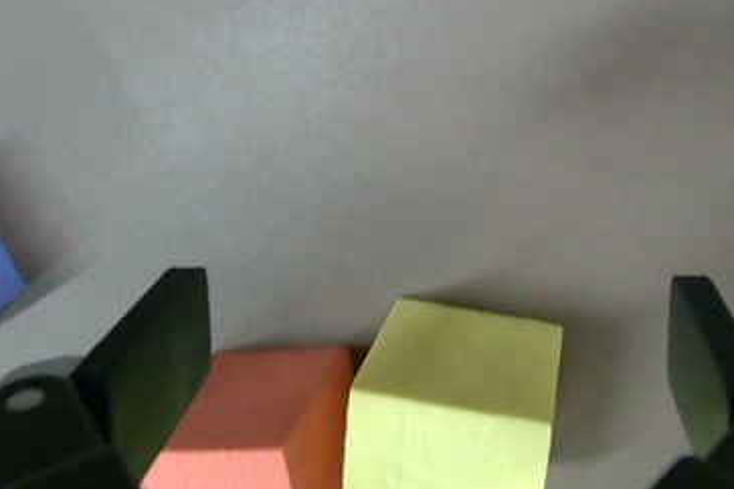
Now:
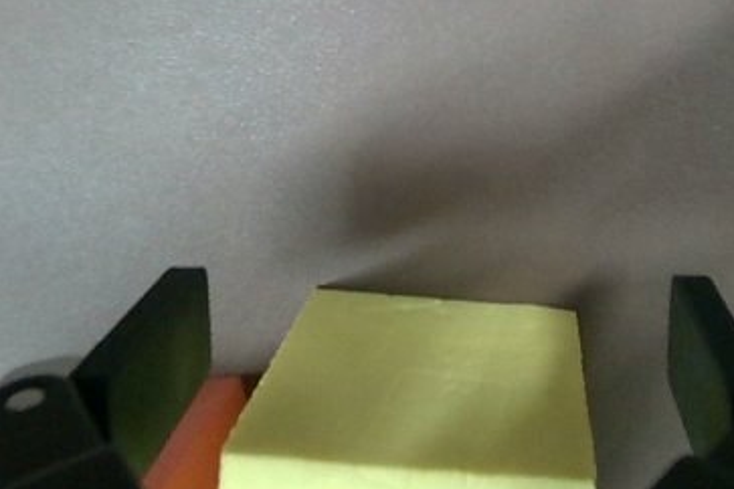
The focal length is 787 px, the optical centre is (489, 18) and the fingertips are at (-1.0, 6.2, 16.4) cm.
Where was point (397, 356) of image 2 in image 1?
[449, 345]
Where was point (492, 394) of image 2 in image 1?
[502, 372]
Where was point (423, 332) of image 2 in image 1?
[467, 331]
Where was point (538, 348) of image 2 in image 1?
[536, 348]
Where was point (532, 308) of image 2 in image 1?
[536, 322]
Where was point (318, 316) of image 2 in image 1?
[401, 315]
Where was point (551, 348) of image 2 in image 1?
[543, 348]
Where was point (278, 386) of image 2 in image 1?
[378, 356]
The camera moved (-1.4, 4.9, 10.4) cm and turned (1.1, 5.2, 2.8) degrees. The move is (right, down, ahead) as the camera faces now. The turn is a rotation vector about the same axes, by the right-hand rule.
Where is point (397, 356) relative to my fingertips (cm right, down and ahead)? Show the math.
Match in image 1: (449, 345)
Lens distortion: small
Without the rotation = (449, 345) rotated by (-1.1, -5.2, -2.8) degrees = (393, 369)
Disparity in y = 369 - 356 = 13 px
Pixels from centre = 369 - 18 = 351 px
Depth = (focal length * move down - pixels from centre * move ahead) / disparity = (787 * 4.9 - 351 * 10.4) / 13 = (3856.3 - 3650.4) / 13 = 205.9 / 13 = 15.8 cm
Right of the camera = (x - centre x) * depth / focal length = (397 - 489) * 15.8 / 787 = -1.8 cm
Down from the camera = (y - centre y) * depth / focal length = (356 - 18) * 15.8 / 787 = 6.8 cm
Offset = (right, down, depth) - fingertips = (-1.8, 6.8, 15.8) - (-1.0, 6.2, 16.4) = (-0.8, 0.6, -0.6) cm
Between the fingers? yes
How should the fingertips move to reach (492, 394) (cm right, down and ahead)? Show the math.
Match in image 1: (502, 372)
Lens distortion: small
Without the rotation = (502, 372) rotated by (-1.1, -5.2, -2.8) degrees = (448, 392)
Disparity in x = 448 - 492 = -44 px
Pixels from centre = 448 - 489 = -41 px
Depth = (focal length * move right - pixels from centre * move ahead) / disparity = (787 * (-1.4) - (-41) * 10.4) / (-44) = (-1101.8 - (-426.4)) / (-44) = -675.4 / (-44) = 15.3 cm
Right of the camera = (x - centre x) * depth / focal length = (492 - 489) * 15.3 / 787 = 0.1 cm
Down from the camera = (y - centre y) * depth / focal length = (394 - 18) * 15.3 / 787 = 7.3 cm
Offset = (right, down, depth) - fingertips = (0.1, 7.3, 15.3) - (-1.0, 6.2, 16.4) = (1.1, 1.1, -1.1) cm
Between the fingers? maybe
